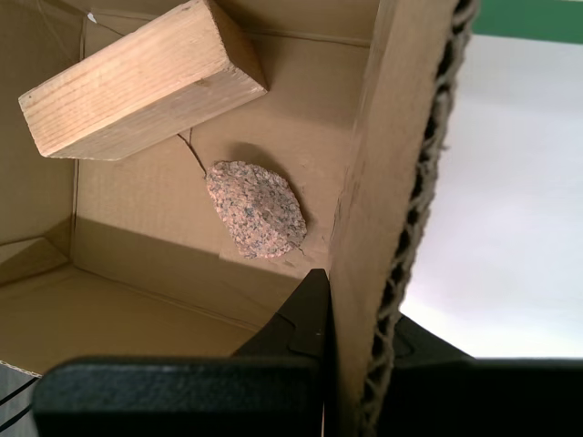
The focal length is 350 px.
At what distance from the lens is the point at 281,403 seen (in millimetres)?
36

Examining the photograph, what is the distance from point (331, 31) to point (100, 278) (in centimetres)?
29.1

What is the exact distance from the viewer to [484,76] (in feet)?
0.719

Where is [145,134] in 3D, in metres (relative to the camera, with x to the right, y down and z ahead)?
(-0.110, -0.063, 0.253)

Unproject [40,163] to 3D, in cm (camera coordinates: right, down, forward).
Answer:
(-21.3, -4.8, 28.7)

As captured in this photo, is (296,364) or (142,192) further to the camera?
(142,192)

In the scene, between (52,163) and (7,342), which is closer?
(7,342)

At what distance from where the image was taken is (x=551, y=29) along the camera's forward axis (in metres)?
0.204

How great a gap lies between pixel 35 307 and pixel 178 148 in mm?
165

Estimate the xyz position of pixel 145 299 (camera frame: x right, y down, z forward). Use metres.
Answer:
(-0.136, 0.069, 0.312)

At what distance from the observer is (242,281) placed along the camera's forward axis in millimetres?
299

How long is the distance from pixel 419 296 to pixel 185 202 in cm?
20.0

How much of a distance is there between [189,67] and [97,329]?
202 mm

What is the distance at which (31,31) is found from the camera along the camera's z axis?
0.253 metres

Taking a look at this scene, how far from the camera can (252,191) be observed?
25.7cm

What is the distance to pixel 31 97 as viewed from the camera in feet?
0.727

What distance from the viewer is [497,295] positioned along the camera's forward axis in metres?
0.246

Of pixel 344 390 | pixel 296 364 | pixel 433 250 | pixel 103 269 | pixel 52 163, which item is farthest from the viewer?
pixel 103 269

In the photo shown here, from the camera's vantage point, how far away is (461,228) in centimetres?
24.2

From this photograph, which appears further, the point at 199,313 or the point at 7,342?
the point at 199,313

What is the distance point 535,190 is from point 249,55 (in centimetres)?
20.8

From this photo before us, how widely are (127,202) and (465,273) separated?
28.1 centimetres

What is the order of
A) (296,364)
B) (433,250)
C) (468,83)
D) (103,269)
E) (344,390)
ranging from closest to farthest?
(296,364) → (344,390) → (468,83) → (433,250) → (103,269)
